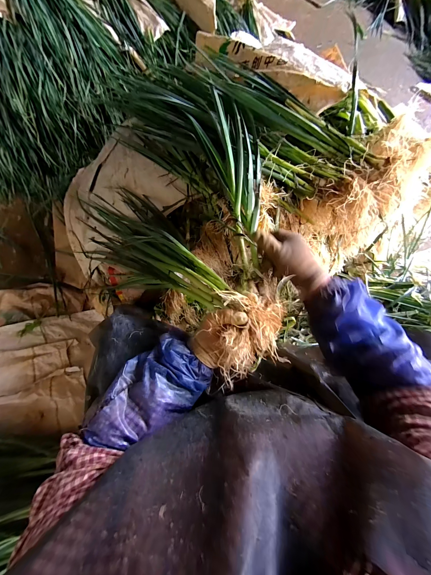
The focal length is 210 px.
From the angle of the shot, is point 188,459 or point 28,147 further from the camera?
point 28,147

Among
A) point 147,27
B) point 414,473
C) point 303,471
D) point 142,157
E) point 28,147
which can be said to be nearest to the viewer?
point 414,473

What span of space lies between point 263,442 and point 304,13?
2.470 meters

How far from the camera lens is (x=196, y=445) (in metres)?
0.251

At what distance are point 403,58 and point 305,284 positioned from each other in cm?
210.5

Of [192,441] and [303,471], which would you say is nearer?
[303,471]

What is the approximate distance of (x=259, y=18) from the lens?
1.232 metres

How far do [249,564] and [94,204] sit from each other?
2.833ft

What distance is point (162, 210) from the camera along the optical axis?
0.570m

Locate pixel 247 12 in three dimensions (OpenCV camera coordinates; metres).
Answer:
(0.186, -1.589, 1.238)

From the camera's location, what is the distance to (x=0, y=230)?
36.59 inches

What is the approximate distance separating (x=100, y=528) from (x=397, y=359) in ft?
1.250

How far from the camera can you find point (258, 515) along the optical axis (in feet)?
0.545

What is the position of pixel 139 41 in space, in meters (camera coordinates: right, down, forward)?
(-0.361, -1.174, 1.026)

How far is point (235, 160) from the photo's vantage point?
17.22 inches

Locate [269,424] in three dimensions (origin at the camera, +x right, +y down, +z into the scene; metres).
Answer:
(0.062, 0.156, 0.240)

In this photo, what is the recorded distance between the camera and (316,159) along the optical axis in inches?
17.70

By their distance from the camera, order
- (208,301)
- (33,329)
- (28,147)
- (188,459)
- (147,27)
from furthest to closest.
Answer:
(147,27) > (28,147) > (33,329) > (208,301) > (188,459)

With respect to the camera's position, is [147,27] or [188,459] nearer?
[188,459]

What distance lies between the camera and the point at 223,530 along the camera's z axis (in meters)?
0.163

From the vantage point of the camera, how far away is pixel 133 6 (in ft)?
3.424

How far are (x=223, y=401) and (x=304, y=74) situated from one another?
689mm

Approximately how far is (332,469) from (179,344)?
0.239 meters
